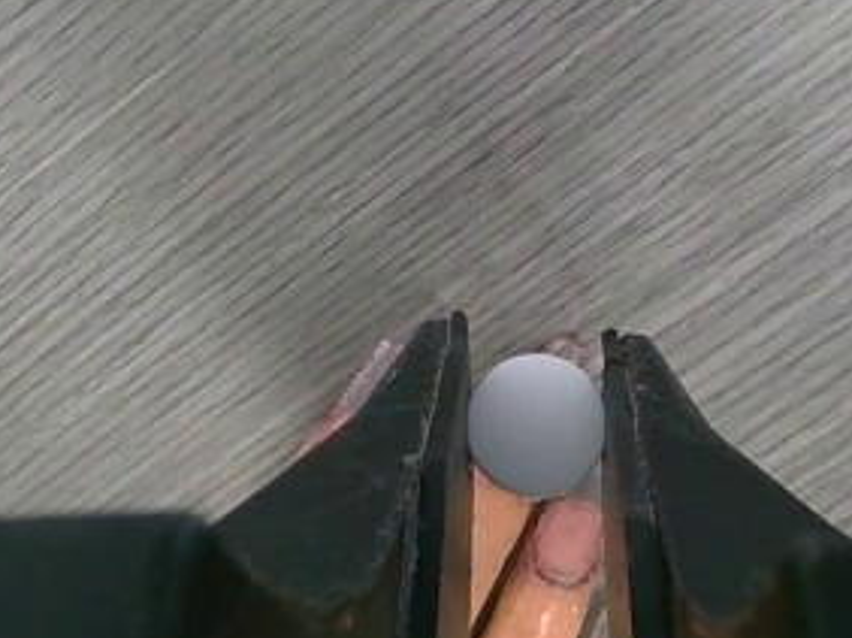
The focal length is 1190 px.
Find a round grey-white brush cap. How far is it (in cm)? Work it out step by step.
Position in the image: (536, 406)
Opposite edges: (536, 355), (536, 497)
Span in the image = 497 - 355 = 142 px
Real span ~ 1.5 cm
Depth = focal length * real span / span in the image = 1190 * 1.5 / 142 = 12.6 cm
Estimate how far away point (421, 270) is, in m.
0.179
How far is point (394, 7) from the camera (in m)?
0.171
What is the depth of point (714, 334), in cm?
17.8
